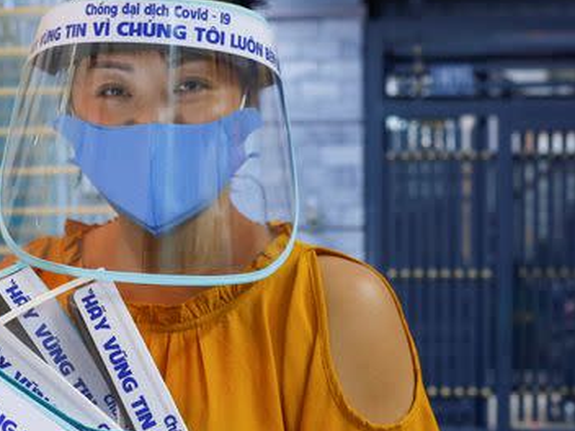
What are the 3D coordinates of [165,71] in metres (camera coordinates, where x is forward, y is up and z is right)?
(0.85, 0.11, -0.09)

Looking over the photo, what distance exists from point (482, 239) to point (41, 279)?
4425mm

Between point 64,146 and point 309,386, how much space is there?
0.28m

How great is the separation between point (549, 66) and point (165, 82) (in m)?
4.75

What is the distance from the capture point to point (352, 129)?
5276 mm

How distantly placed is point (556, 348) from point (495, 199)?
74cm

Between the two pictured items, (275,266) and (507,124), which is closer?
(275,266)

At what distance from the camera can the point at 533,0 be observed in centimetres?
553

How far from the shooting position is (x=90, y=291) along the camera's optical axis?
0.84 meters

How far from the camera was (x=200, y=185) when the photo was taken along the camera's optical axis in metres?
0.85

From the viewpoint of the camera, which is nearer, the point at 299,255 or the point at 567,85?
the point at 299,255

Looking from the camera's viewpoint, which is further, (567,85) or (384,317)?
(567,85)

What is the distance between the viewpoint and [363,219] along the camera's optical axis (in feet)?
17.1

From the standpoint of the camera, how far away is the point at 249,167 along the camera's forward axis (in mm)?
914

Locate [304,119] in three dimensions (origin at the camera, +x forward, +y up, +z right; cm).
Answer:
(530, 45, 8)

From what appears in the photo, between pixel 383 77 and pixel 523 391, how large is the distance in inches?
63.0

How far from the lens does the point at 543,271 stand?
5175 millimetres

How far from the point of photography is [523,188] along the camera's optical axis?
5.13 m

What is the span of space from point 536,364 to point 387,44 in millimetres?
1651

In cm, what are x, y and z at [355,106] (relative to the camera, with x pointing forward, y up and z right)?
(533, 52, 32)

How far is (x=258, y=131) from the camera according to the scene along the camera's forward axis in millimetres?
926
